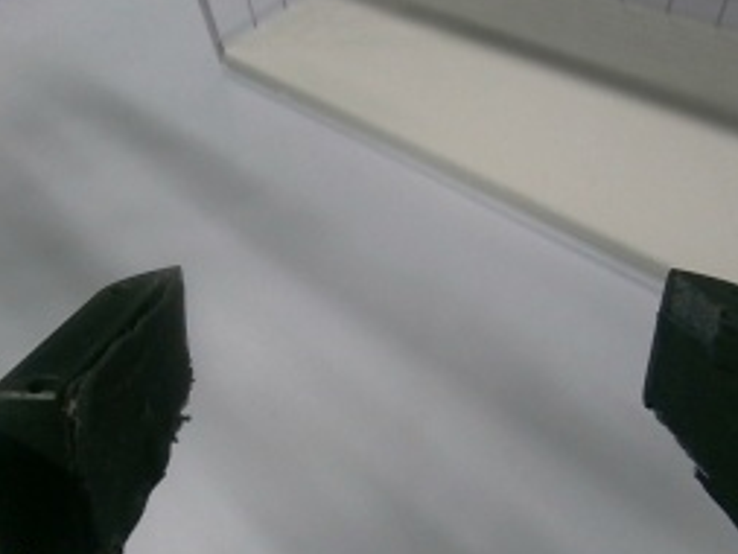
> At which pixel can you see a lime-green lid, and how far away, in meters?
No lime-green lid in view
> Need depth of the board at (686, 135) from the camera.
0.274 m
